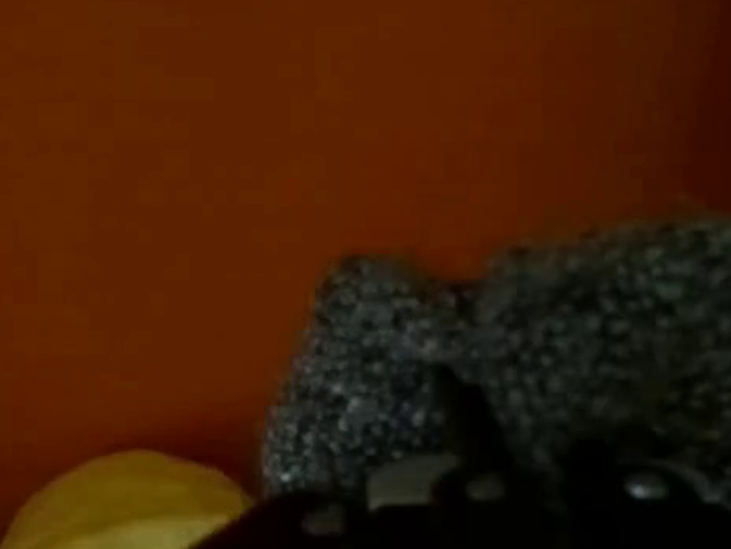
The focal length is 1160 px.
Check whether the distance from the camera to the spot at pixel (84, 300) exceeds 30 cm.

Yes.

Check whether the distance from the camera to the spot at pixel (229, 141) exceeds 28 cm.

Yes.

Check whether the distance from the camera to the spot at pixel (454, 24) exceeds 31 cm.

Yes.

Check whether the distance from the camera to the spot at pixel (389, 278) exceeds 7 cm.

Yes.

Check whether the distance from the camera to the spot at pixel (44, 7) exceeds 20 cm.

Yes.

Check whether the distance from the camera to the spot at pixel (443, 78) exceeds 120 cm.

No.

Estimate depth: the spot at pixel (66, 177). Tell me briefly.

Approximately 55.3 cm.

